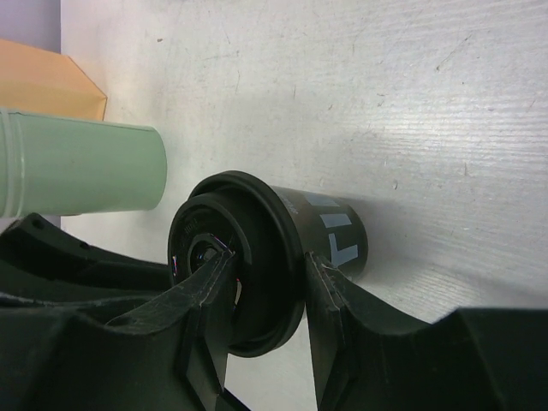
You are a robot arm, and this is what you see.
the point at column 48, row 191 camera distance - 31.0 cm
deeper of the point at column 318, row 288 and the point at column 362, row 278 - the point at column 362, row 278
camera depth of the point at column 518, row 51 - 15.8 cm
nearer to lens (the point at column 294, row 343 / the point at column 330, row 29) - the point at column 330, row 29
